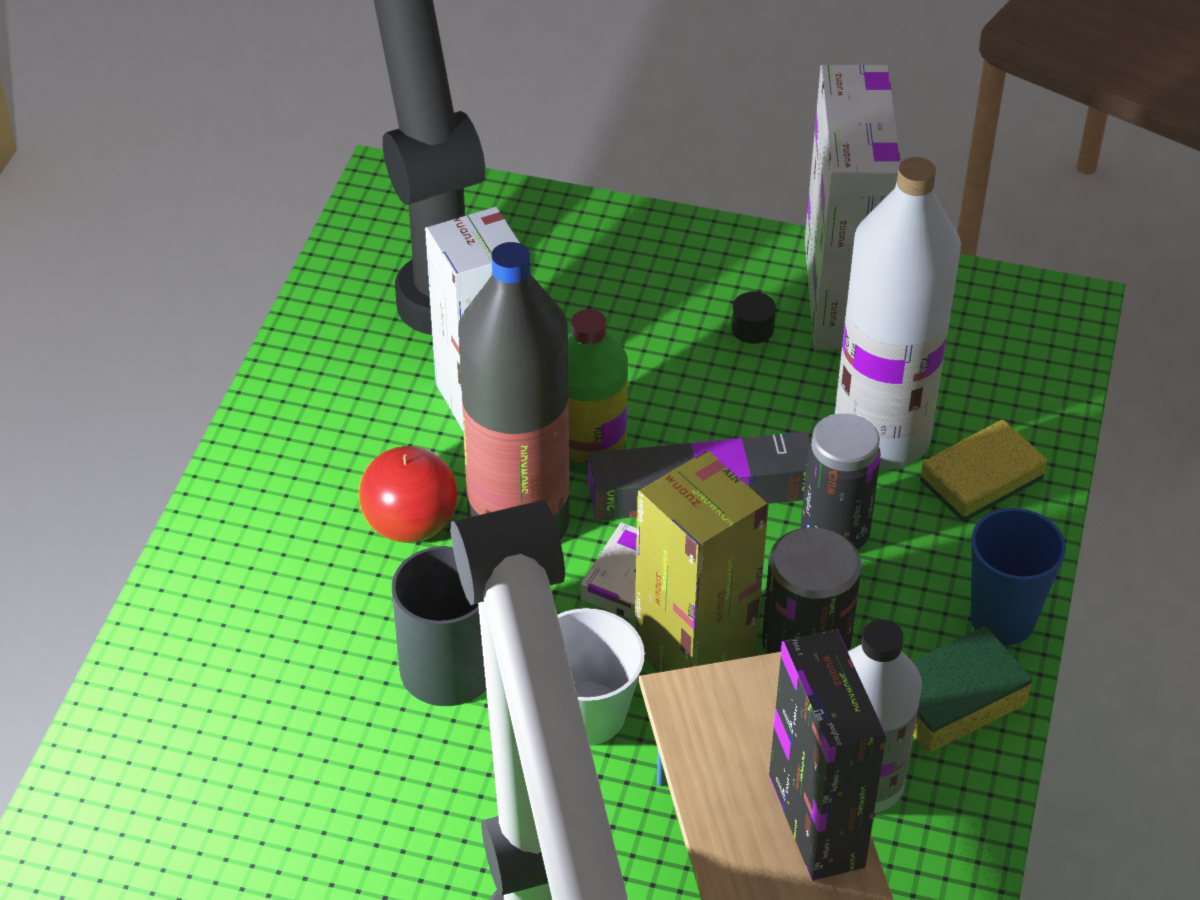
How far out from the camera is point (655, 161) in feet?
10.89

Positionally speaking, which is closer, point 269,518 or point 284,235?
point 269,518

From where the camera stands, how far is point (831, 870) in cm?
167.7

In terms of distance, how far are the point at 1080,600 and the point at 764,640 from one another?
94.3cm

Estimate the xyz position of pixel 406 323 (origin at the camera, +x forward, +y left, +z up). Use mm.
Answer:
(2211, 182, 119)

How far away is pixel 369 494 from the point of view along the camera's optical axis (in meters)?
1.99

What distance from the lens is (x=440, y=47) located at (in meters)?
2.05

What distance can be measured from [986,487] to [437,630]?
51.8 centimetres

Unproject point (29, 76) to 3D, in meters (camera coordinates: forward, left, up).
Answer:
(3.444, 0.834, 0.546)

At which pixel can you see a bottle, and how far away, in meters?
[515,391], 1.873 meters

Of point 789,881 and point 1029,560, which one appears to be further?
point 1029,560

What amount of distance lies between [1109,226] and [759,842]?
1.74 metres

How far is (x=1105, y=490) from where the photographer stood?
290.0 centimetres

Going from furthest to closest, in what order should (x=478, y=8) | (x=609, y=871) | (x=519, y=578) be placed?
1. (x=478, y=8)
2. (x=519, y=578)
3. (x=609, y=871)

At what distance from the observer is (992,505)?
2.06 meters

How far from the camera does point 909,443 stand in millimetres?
2076

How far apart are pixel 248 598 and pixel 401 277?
37.8 centimetres

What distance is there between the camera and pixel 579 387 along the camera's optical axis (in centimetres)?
201.0
